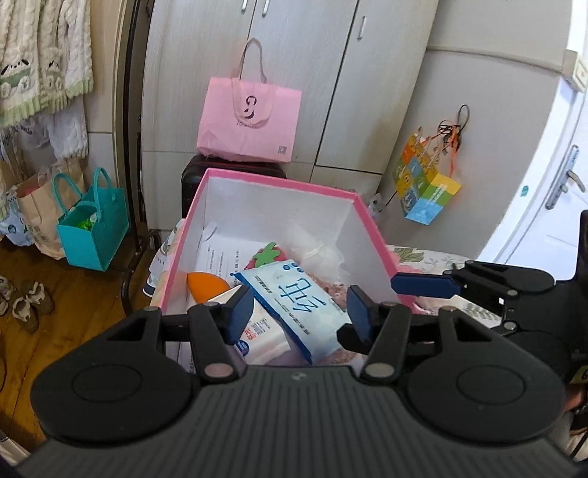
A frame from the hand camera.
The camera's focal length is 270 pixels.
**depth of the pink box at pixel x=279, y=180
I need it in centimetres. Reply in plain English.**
34.1 cm from the camera.

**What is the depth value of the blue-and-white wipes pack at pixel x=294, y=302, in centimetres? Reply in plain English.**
Approximately 26.2 cm.

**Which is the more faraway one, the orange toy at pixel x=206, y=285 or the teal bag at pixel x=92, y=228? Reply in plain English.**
The teal bag is the more distant one.

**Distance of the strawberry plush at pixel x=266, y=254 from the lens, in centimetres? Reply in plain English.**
Roughly 33.4 cm from the viewpoint.

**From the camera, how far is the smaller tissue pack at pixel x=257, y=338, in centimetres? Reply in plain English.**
Estimated at 20.9 cm.

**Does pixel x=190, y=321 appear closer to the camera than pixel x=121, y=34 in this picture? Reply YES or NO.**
YES

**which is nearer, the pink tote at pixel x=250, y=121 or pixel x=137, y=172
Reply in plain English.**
The pink tote at pixel x=250, y=121 sits closer.

